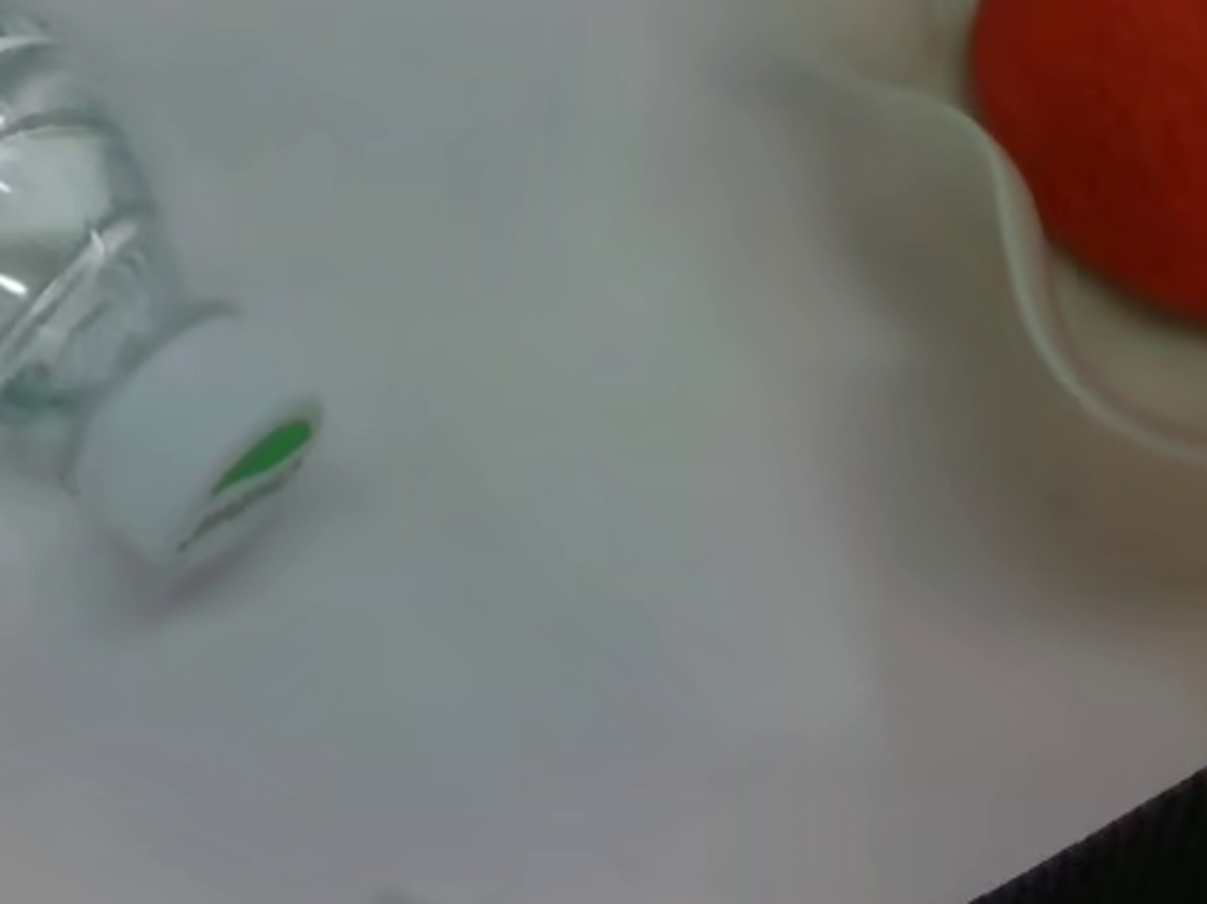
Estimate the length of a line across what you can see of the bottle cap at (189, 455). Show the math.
Actual size: about 3.1 cm
Opposite edges: (116, 529), (283, 362)
Apparent size = sqrt((283 - 116)^2 + (529 - 362)^2) = 236 px
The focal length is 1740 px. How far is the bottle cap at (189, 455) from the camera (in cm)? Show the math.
Distance from the camera = focal length * actual size / apparent size = 1740 * 3.1 / 236 = 22.9 cm
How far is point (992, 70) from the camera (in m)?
0.28
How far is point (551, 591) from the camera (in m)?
0.26
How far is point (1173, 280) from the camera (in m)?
0.27
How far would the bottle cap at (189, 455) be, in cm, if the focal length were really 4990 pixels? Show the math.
Distance from the camera = focal length * actual size / apparent size = 4990 * 3.1 / 236 = 65.5 cm
